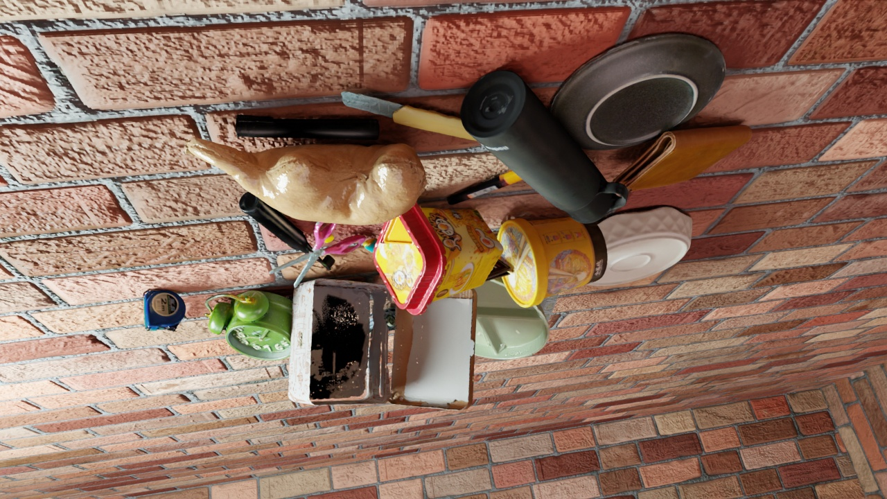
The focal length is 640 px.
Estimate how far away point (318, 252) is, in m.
0.789
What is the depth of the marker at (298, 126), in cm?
59.5
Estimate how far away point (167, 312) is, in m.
0.859
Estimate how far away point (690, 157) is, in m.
0.725
